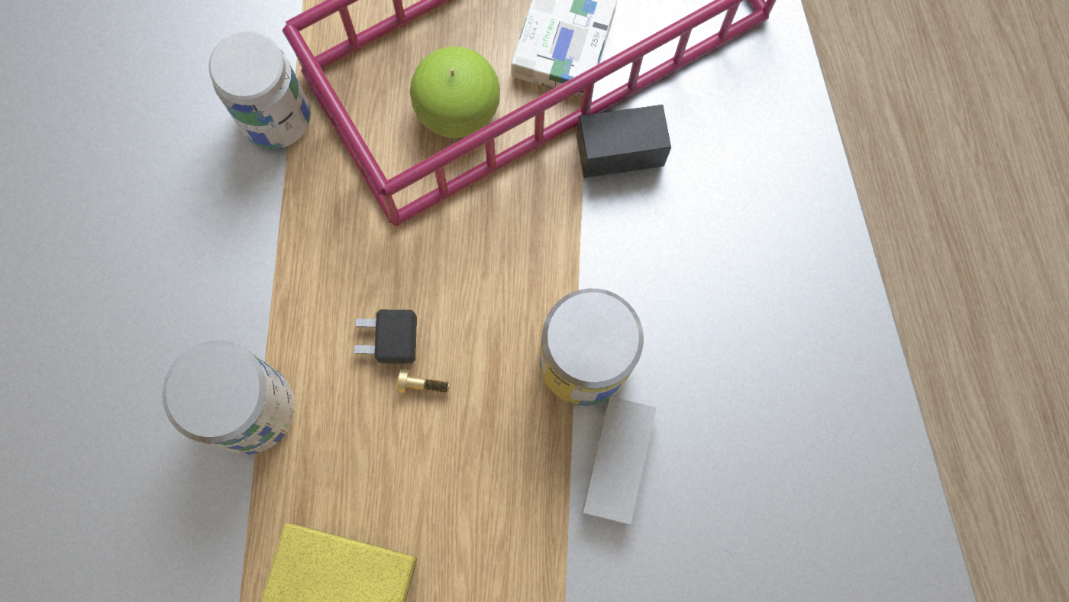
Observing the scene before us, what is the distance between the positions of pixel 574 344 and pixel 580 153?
0.207 metres

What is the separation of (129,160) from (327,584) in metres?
0.397

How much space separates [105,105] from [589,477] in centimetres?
52.1

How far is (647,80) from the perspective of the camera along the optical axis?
3.056ft

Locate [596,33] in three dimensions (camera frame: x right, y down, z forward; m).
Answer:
(0.053, -0.228, 0.925)

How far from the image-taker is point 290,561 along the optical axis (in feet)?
2.694

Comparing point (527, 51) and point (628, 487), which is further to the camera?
point (527, 51)

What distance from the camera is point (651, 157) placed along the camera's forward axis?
0.900 metres

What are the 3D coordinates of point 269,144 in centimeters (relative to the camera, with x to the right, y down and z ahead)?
(-22.2, -13.2, 90.9)

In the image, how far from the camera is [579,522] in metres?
0.863

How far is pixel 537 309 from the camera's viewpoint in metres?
0.900

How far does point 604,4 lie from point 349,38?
8.66 inches

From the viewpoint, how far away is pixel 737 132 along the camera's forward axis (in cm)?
93.6

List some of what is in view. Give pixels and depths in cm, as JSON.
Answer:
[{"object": "jar", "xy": [259, 89], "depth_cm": 82.4}, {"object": "box", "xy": [623, 140], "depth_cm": 88.4}]

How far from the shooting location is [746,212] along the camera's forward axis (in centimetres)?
92.1

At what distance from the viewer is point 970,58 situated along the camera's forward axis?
197.5 centimetres
